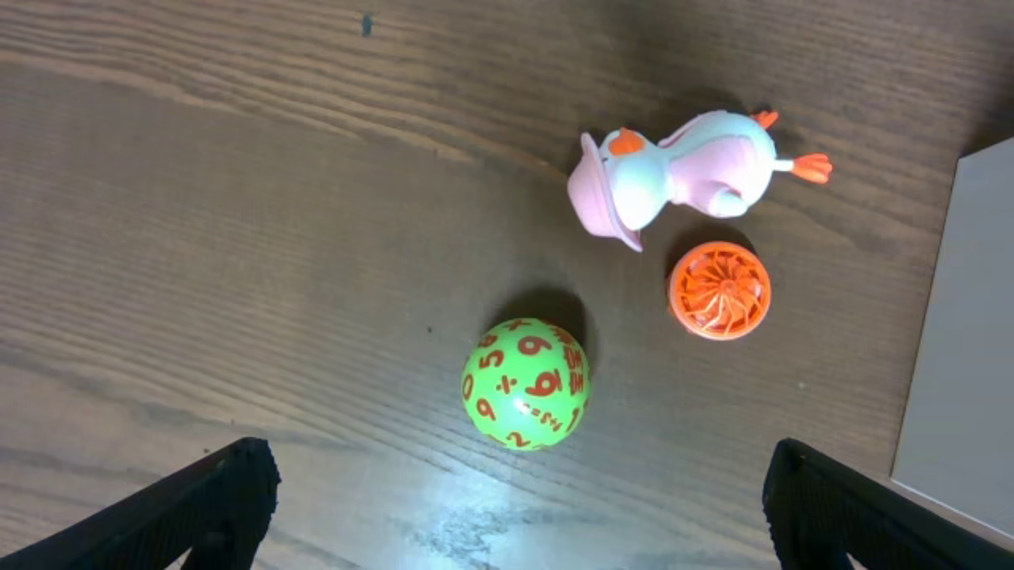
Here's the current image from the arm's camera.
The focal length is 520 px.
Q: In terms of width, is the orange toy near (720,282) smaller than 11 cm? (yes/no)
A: Yes.
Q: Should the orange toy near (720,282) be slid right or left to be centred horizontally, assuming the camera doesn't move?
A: Left.
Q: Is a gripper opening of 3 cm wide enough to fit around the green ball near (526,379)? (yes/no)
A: No.
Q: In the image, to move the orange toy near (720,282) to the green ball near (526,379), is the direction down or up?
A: Down.
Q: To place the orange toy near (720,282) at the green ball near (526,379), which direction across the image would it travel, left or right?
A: Left.
